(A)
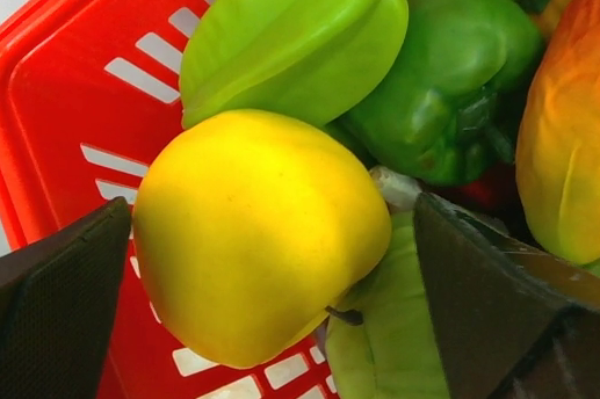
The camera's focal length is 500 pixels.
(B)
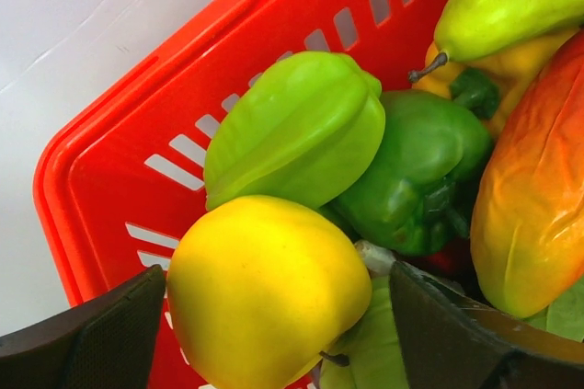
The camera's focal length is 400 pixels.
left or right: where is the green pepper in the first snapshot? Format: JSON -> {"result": "right"}
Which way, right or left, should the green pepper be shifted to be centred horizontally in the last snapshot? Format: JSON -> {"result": "left"}
